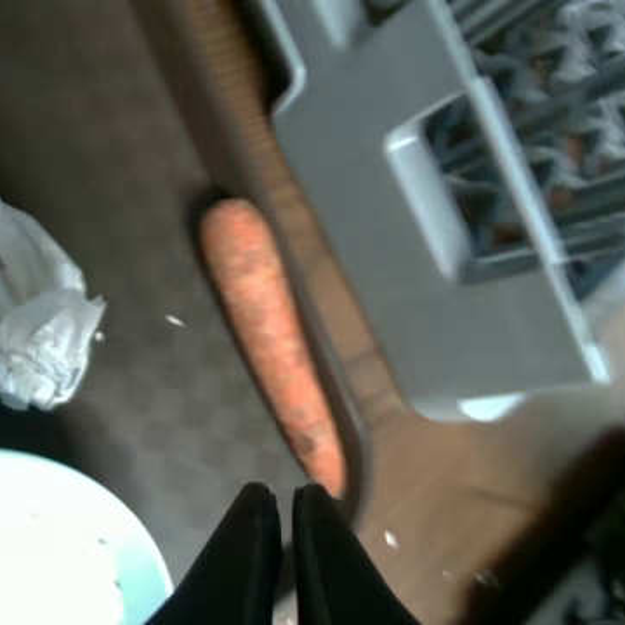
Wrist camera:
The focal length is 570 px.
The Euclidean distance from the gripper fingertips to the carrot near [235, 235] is 13.1 cm.
